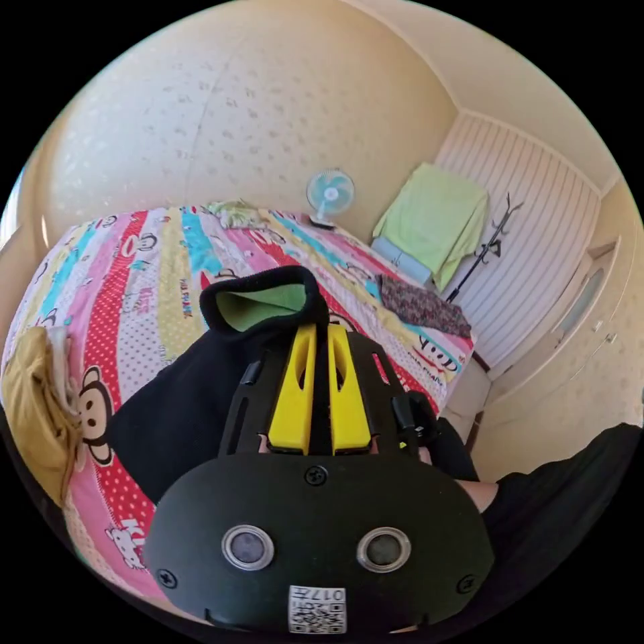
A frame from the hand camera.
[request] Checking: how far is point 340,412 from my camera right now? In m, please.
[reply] It's roughly 0.07 m from the lens.
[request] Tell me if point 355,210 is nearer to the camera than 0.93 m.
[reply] no
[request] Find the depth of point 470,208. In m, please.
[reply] 1.28 m from the camera.
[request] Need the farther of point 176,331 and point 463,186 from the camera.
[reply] Looks like point 463,186.
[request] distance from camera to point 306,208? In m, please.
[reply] It's roughly 1.39 m from the lens.
